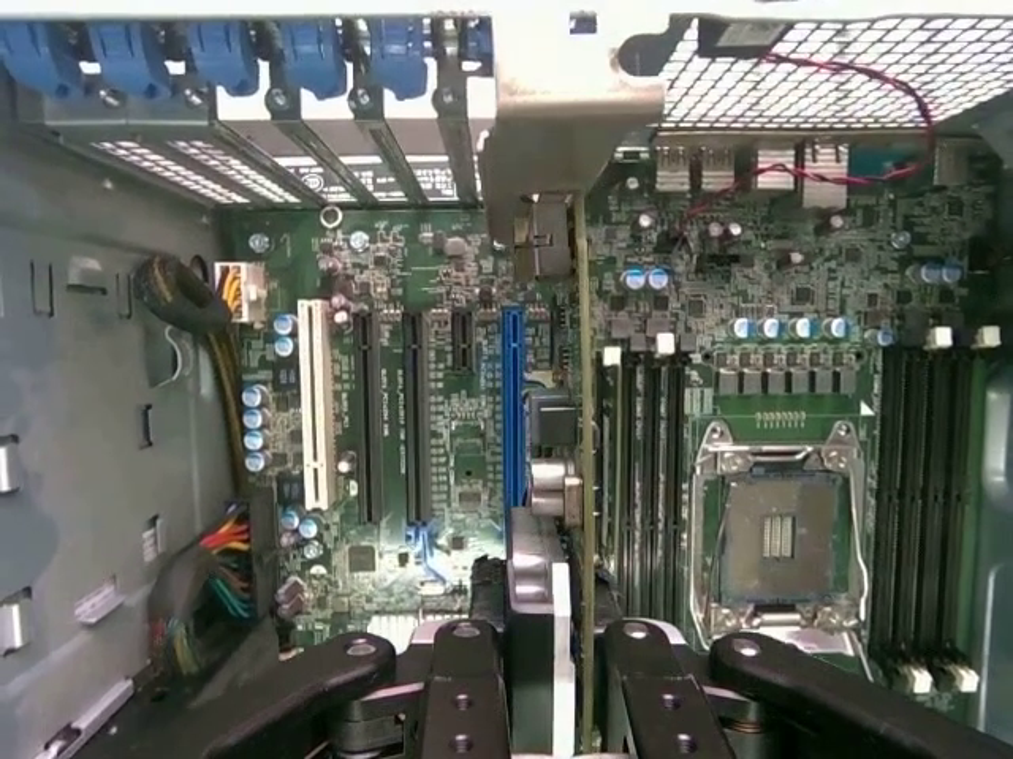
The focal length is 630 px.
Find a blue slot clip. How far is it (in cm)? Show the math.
Pixel: (303, 56)
Edges: (281, 63), (342, 54)
Size in pixels = √((342 − 281)² + (63 − 54)²) = 62 px
Physical size ≈ 1.4 cm
Distance = focal length × physical size ÷ size in pixels = 630 × 1.4 ÷ 62 = 14.2 cm
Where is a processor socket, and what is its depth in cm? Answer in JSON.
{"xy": [784, 530], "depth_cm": 27.2}
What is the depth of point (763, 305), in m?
0.264
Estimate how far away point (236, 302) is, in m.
0.234
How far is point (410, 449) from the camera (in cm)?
26.1
